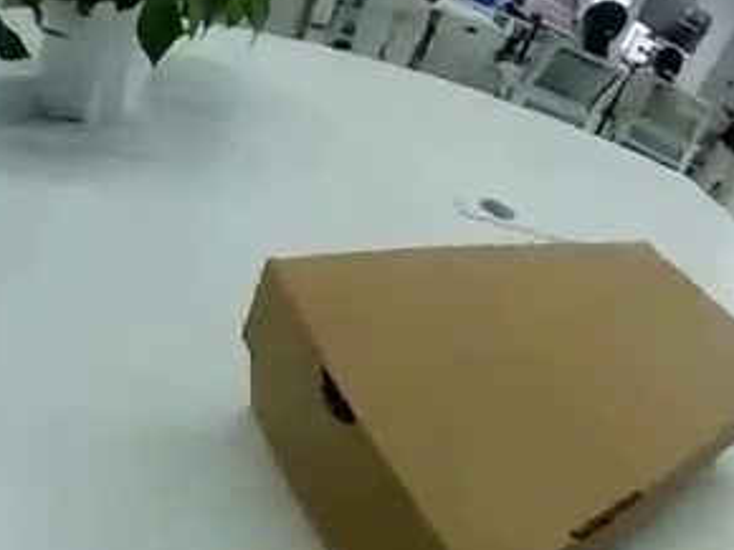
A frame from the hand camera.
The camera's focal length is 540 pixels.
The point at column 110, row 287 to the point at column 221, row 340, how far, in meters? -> 0.089 m
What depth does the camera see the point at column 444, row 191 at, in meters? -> 0.567 m
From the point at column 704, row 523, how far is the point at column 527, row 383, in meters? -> 0.193 m
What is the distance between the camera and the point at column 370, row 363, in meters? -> 0.190 m
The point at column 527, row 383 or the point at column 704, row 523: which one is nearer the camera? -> the point at column 527, row 383
